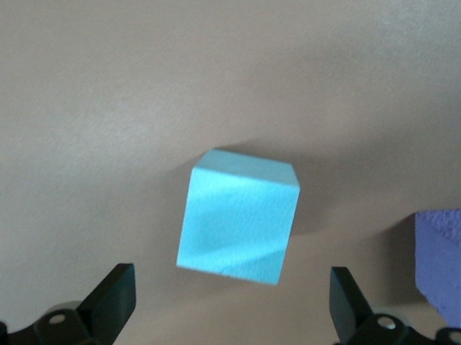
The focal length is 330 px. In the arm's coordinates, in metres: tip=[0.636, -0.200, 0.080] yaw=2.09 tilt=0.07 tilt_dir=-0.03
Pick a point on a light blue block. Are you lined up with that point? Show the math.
Light blue block: at (238, 216)
Going straight down, the gripper lands at: (237, 262)
Offset right in the picture ~ 0.002 m
Offset up in the picture ~ 0.028 m
Picture right, in the arm's axes = (cos(yaw), sin(yaw)) = (cos(2.09), sin(2.09)) = (-0.496, 0.868)
Picture up, in the arm's axes = (-sin(yaw), cos(yaw)) = (-0.868, -0.496)
Move = offset right * picture right + offset up * picture up = 0.002 * (-0.496, 0.868) + 0.028 * (-0.868, -0.496) = (-0.025, -0.012) m
Goal = tip + move = (0.636, -0.200) + (-0.025, -0.012) = (0.611, -0.212) m
Distance to move = sqrt((-0.025)**2 + (-0.012)**2) = 0.028 m
Lined up (within 0.02 m)? 0.028 >= 0.02, so no
